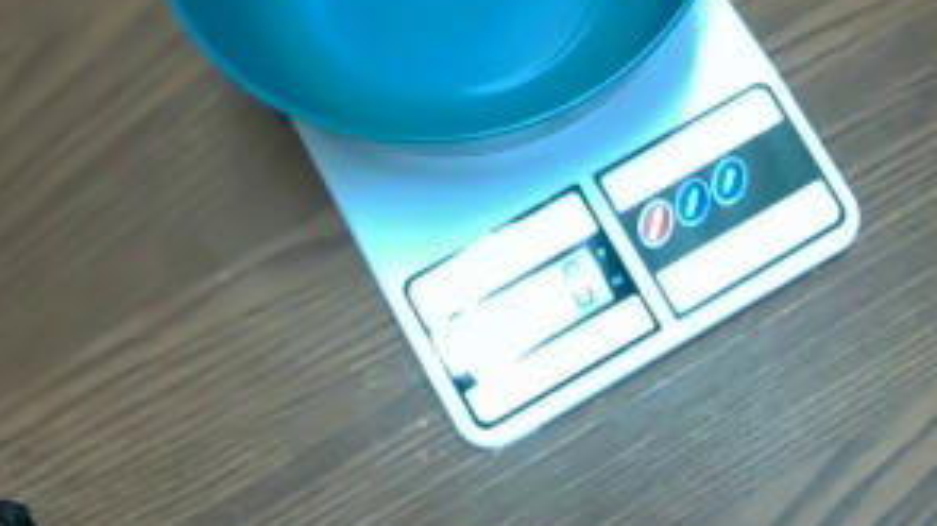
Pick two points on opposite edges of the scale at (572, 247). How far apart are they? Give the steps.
Physical size ≈ 15.1 cm
Edge pixels: (384, 296), (781, 86)
Size in the image = √((781 - 384)² + (296 - 86)²) = 449 px
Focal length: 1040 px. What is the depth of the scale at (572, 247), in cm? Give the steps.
Depth = focal length · physical size / size in the image = 1040 · 15.1 / 449 = 35.0 cm
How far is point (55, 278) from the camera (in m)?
0.368
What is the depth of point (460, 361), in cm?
33.7
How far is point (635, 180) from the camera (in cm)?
34.7
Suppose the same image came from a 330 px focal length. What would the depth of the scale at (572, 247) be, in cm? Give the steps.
Depth = focal length · physical size / size in the image = 330 · 15.1 / 449 = 11.1 cm
